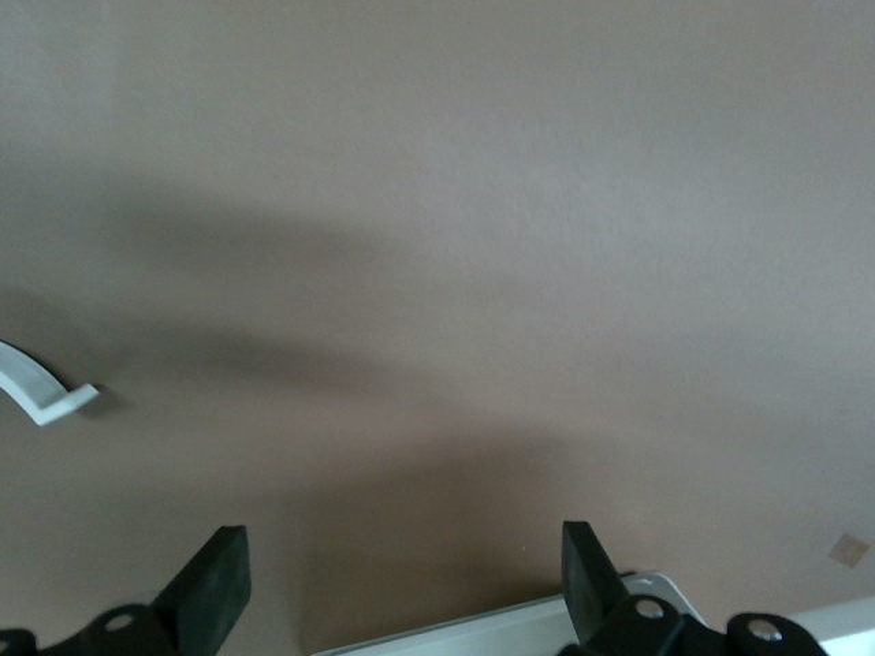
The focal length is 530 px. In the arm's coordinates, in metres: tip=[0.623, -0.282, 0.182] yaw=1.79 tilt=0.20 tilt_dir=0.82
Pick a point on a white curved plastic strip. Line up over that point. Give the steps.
White curved plastic strip: at (25, 381)
Where the gripper would land: (392, 359)
Offset right in the image ≈ -0.212 m
Offset up in the image ≈ 0.004 m
Image right, in the arm's axes = (cos(yaw), sin(yaw)) = (cos(1.79), sin(1.79)) = (-0.217, 0.976)
Image up, in the arm's axes = (-sin(yaw), cos(yaw)) = (-0.976, -0.217)
Move = offset right × image right + offset up × image up = -0.212 × (-0.217, 0.976) + 0.004 × (-0.976, -0.217) = (0.042, -0.208) m
Target = tip + move = (0.623, -0.282) + (0.042, -0.208) = (0.665, -0.490) m
Distance to move = √(0.042² + (-0.208)²) = 0.212 m
Lined up to begin with (within 0.02 m)? 0.212 ≥ 0.02, so no
